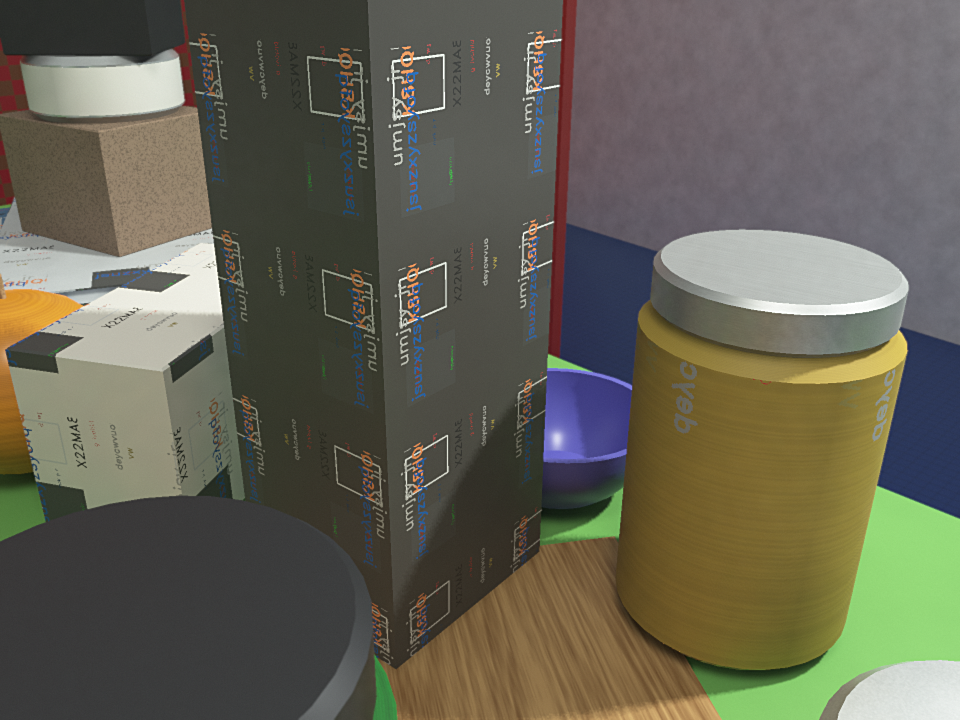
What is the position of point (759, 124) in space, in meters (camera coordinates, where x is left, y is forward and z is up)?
(-0.899, 2.894, 0.757)

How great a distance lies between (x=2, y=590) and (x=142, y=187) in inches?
17.18

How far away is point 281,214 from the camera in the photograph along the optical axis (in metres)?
0.244

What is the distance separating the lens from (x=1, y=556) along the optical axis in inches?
4.68

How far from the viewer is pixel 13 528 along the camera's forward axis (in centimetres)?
35.0

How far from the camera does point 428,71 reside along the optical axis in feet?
0.725

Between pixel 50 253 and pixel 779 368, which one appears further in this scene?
pixel 50 253

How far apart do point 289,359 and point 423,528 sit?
6.5 cm

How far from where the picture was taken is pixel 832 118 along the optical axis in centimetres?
270.1

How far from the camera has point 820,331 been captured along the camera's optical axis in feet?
0.760

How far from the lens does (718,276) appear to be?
0.820 ft

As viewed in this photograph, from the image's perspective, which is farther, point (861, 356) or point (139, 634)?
point (861, 356)

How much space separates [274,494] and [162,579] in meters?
0.181

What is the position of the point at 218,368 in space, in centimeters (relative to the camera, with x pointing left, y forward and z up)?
(9.8, 33.6, -0.3)

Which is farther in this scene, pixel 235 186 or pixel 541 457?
pixel 541 457

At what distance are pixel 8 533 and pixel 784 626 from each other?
284 mm

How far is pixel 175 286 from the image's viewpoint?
37.4 centimetres
